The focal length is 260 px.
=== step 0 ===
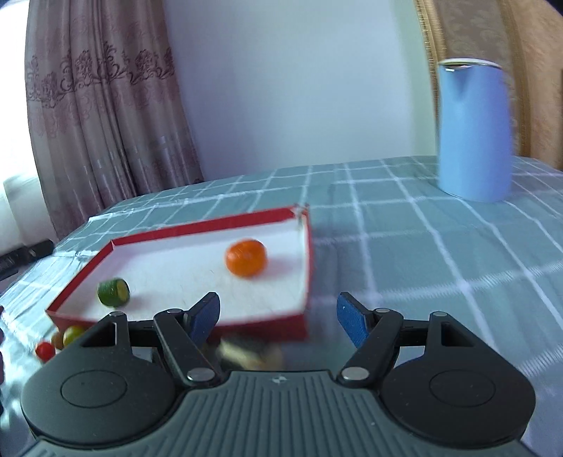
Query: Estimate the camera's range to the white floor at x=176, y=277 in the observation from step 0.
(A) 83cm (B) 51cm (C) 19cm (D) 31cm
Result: D
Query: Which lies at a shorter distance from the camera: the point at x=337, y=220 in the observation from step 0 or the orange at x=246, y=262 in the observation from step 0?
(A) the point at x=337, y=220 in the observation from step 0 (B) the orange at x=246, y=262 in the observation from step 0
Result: B
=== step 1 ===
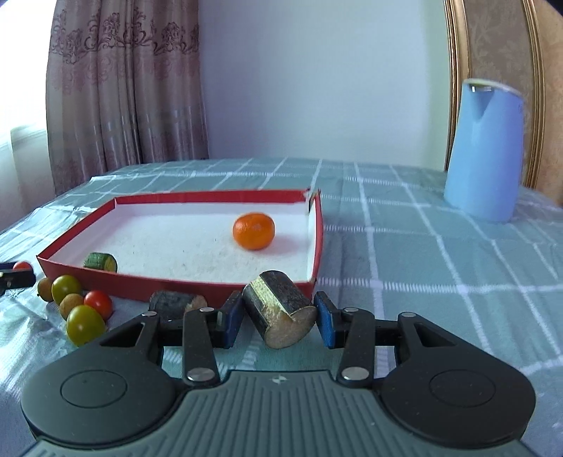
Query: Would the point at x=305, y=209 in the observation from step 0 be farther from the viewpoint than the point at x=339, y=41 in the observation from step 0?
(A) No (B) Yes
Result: A
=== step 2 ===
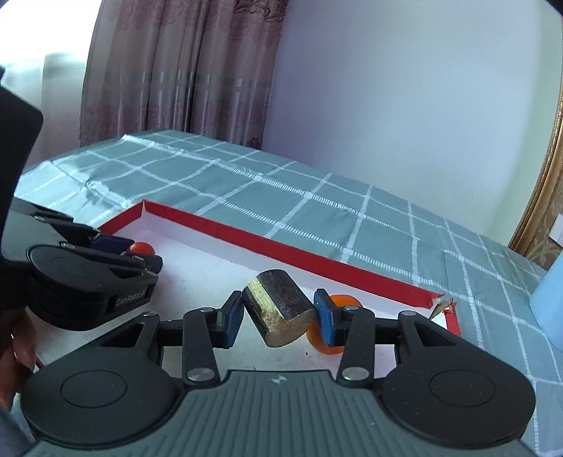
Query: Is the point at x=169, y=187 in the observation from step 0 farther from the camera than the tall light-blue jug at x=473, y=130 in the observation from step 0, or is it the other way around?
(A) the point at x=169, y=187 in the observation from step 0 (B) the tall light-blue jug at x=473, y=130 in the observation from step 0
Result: A
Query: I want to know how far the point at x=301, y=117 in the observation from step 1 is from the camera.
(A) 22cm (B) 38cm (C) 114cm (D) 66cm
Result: C
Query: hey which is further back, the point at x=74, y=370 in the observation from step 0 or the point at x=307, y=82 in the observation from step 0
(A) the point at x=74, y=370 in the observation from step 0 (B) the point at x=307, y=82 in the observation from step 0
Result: B
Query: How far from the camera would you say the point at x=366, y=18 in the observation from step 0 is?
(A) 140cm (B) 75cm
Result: B
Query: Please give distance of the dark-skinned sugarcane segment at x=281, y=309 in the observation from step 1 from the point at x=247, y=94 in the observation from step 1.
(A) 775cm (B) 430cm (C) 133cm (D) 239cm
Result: C
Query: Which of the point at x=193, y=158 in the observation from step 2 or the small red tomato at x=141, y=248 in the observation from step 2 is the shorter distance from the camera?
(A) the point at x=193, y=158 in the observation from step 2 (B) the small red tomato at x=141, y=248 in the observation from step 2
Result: B
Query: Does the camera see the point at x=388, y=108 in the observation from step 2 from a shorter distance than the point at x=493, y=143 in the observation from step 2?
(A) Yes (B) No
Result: B
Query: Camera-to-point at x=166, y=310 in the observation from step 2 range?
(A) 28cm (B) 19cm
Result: B
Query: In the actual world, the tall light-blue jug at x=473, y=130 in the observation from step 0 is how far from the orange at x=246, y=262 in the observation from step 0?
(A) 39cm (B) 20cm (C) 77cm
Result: A
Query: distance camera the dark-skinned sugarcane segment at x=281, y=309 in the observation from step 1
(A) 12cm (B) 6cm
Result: A
